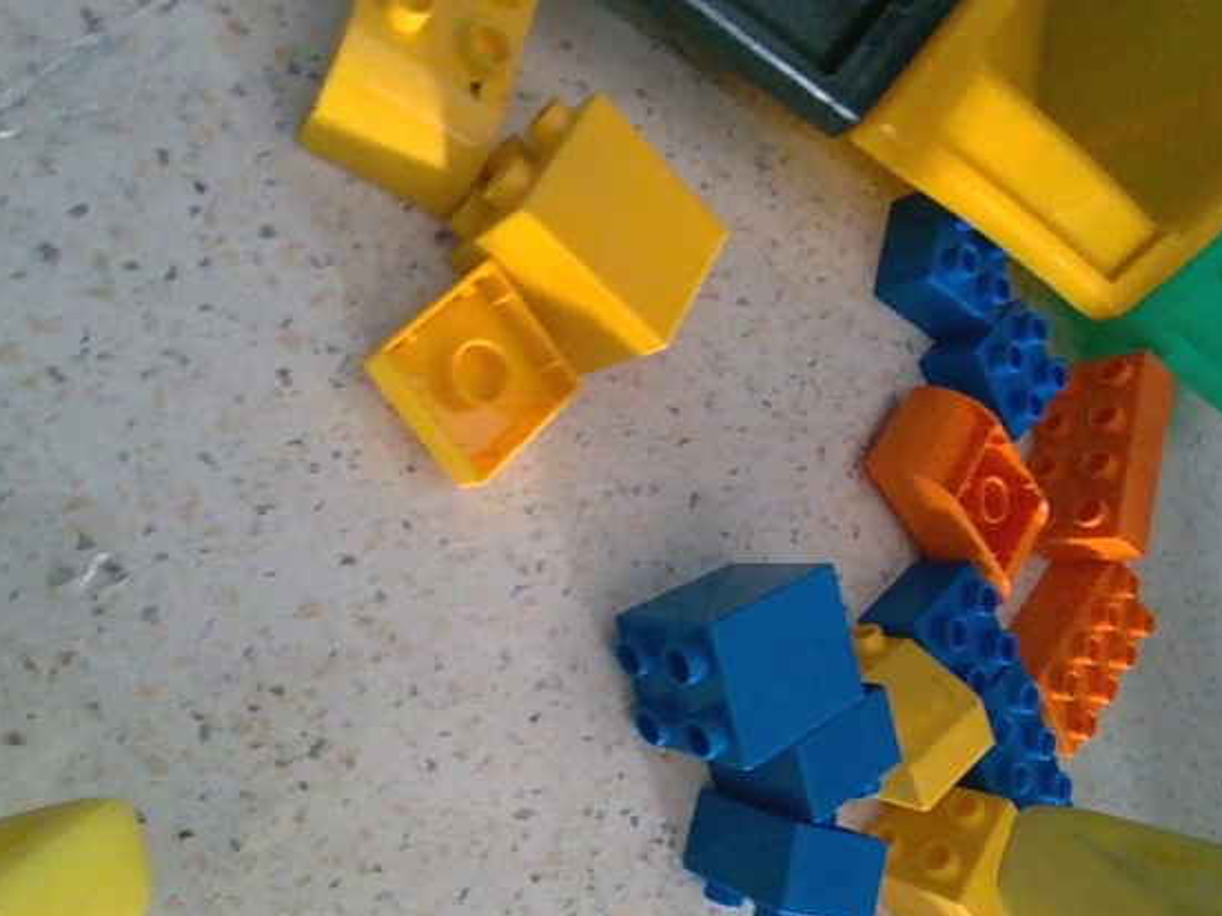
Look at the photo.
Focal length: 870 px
To place the yellow lego seen at x=599, y=233 at the yellow plastic bin seen at x=1043, y=120, the robot would have to move it horizontally to the right in the image.
Which way the blue studded plastic brick seen at x=739, y=659 moves to reach the yellow plastic bin seen at x=1043, y=120, left or right in the image: right.
With the blue lego seen at x=945, y=282 as reference, camera depth of the yellow lego seen at x=599, y=233: closer.
To place the blue lego seen at x=945, y=282 at the blue studded plastic brick seen at x=739, y=659, the robot would have to move it horizontally to the left in the image.
Looking at the image, the blue studded plastic brick seen at x=739, y=659 is positioned relative to the yellow plastic bin seen at x=1043, y=120 in this vertical direction: down.
In image terms, the vertical direction the blue studded plastic brick seen at x=739, y=659 must move to reach the blue lego seen at x=945, y=282 is up.
